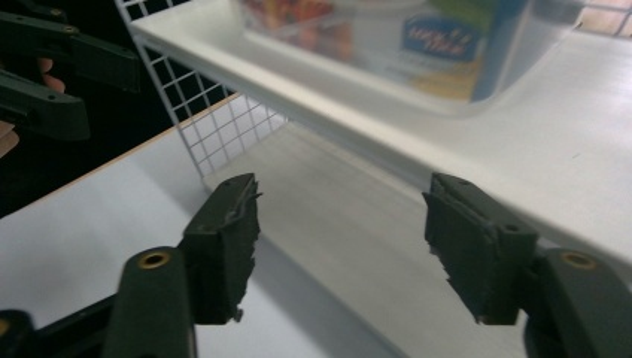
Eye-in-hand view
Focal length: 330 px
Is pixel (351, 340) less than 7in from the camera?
No
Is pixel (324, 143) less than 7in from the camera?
No
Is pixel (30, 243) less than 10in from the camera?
No
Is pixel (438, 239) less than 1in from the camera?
No
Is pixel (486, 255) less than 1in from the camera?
No
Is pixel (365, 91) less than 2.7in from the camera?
No
